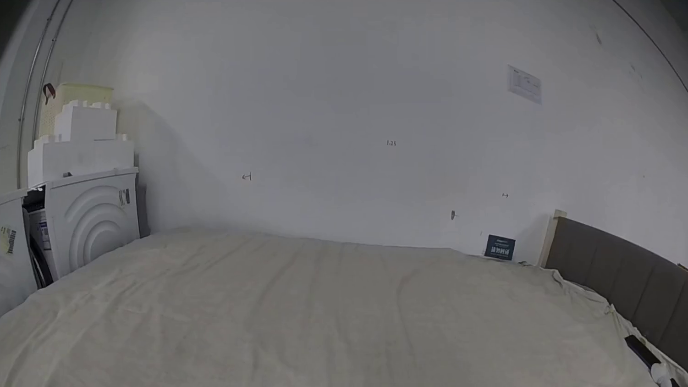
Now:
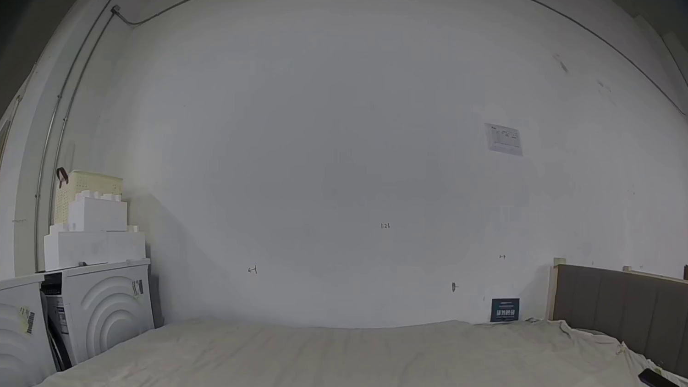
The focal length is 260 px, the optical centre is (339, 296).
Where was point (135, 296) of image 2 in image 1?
[121, 206]
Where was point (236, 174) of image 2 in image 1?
[237, 79]
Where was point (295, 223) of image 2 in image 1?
[296, 130]
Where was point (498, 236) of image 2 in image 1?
[504, 175]
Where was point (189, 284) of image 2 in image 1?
[178, 192]
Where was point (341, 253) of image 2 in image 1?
[342, 165]
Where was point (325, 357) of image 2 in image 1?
[320, 264]
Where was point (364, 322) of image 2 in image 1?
[358, 238]
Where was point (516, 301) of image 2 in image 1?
[512, 242]
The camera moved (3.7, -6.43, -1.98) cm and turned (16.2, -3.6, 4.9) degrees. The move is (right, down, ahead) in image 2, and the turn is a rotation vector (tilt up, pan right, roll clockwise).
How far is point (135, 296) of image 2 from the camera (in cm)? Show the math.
Same point in image 1: (121, 206)
Lens distortion: too large to triangulate
Estimated depth ~ 103.9 cm
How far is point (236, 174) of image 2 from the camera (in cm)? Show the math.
Same point in image 1: (237, 79)
Lens distortion: too large to triangulate
Estimated depth ~ 116.0 cm
